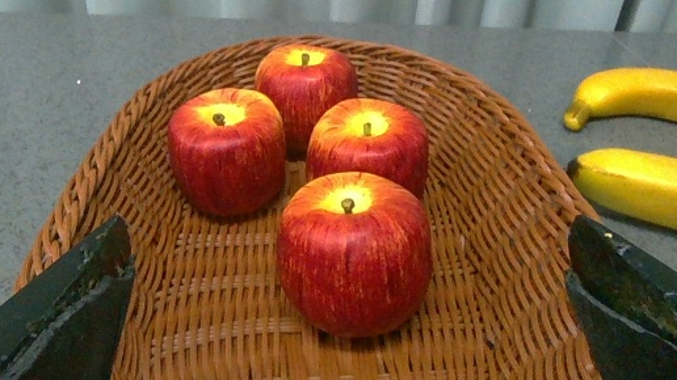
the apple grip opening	7 cm
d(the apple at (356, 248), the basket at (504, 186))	12 cm
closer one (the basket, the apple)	the apple
